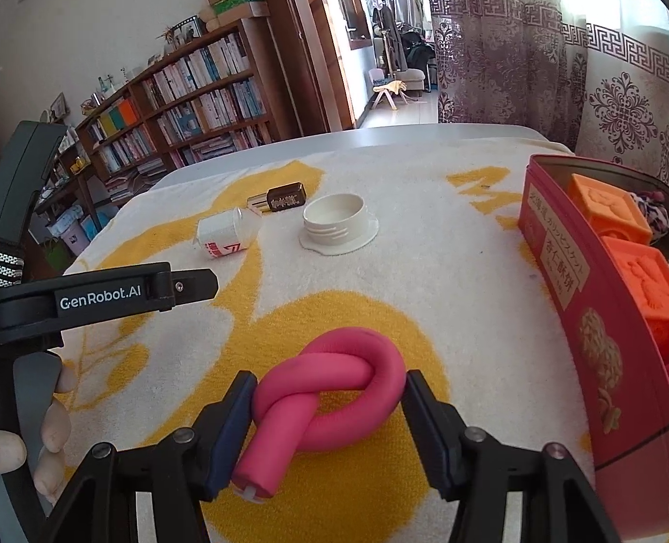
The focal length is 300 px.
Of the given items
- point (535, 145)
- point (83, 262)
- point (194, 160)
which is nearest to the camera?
point (535, 145)

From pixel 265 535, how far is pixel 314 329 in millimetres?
117

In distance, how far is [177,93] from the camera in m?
1.243

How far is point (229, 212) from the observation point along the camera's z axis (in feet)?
0.787

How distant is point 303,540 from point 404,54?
4.180 metres

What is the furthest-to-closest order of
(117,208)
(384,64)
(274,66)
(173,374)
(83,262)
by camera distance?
1. (384,64)
2. (117,208)
3. (274,66)
4. (83,262)
5. (173,374)

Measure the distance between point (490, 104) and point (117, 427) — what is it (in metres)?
0.661

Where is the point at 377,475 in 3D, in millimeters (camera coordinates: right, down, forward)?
(19, 85, 103)

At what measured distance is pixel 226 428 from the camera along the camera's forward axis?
0.246 ft

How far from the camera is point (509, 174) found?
0.268 metres

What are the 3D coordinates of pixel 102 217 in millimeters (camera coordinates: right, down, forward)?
(-2147, -563, 2129)

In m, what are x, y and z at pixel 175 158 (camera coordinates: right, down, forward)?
(-0.949, -0.708, 1.534)

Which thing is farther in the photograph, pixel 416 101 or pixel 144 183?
pixel 416 101

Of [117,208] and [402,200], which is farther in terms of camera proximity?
[117,208]

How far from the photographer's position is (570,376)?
0.366 ft

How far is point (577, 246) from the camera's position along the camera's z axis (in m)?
0.119

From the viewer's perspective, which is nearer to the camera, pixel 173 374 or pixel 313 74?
pixel 173 374

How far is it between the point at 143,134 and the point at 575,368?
2.087 meters

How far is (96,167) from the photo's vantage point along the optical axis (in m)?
1.631

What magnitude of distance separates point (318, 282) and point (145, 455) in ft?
0.510

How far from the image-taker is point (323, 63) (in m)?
1.323

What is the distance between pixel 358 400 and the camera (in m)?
0.104

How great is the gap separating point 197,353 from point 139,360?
0.056m
